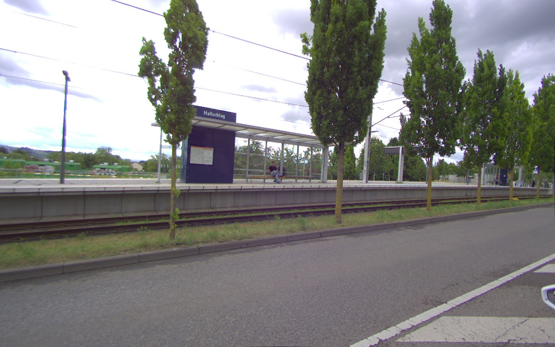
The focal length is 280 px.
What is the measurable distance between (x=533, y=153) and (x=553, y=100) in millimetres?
3928

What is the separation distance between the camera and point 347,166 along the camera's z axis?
42.9m

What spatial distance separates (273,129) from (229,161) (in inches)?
113

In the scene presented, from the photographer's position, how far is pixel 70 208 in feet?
33.5

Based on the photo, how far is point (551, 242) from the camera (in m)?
6.61

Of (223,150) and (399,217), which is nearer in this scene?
(399,217)

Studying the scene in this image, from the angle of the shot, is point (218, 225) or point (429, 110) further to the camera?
point (429, 110)

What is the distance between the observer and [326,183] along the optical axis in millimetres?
16276

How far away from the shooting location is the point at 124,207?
11.2m

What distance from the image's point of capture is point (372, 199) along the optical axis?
1769 cm

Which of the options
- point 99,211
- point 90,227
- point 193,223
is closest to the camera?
point 90,227

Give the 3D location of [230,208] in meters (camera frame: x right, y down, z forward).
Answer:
(-2.10, 1.35, 12.17)

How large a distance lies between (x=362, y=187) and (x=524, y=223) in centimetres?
1041

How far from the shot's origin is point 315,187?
55.0ft

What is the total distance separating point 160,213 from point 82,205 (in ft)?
9.19

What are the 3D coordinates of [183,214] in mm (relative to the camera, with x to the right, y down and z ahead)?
(-3679, 1428, 10863)

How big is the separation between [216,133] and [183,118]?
839 cm

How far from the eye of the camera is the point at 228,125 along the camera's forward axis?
1450 cm

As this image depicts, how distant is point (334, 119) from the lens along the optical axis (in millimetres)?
9049

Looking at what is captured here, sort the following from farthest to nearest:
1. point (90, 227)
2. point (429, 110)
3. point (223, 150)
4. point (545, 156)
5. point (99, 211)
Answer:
1. point (545, 156)
2. point (223, 150)
3. point (429, 110)
4. point (99, 211)
5. point (90, 227)

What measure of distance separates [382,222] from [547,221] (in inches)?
251

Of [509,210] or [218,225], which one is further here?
[509,210]

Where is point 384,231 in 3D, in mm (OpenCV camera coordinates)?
(2734, 1405, 7411)
